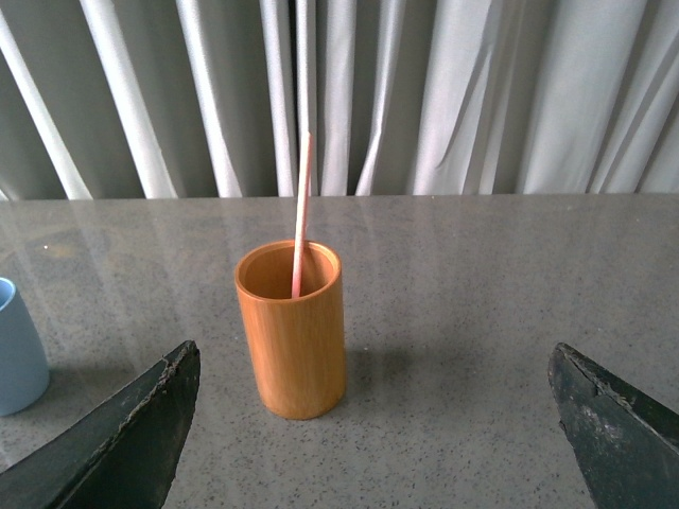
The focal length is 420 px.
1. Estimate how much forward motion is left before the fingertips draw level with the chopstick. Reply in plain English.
The fingertips would draw even with the chopstick after a forward move of 0.237 metres.
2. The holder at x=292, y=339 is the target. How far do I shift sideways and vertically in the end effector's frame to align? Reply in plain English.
Aligning the claw with the holder at x=292, y=339 in the gripper's frame takes 0.042 metres to the left and 0.133 metres down.
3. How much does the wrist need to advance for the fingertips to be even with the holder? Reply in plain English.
Along the tool axis, the holder sits beyond the tool tip by 0.158 metres.
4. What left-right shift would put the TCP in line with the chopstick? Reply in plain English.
To line the gripper up with the chopstick, it needs to move 0.038 metres to the left.
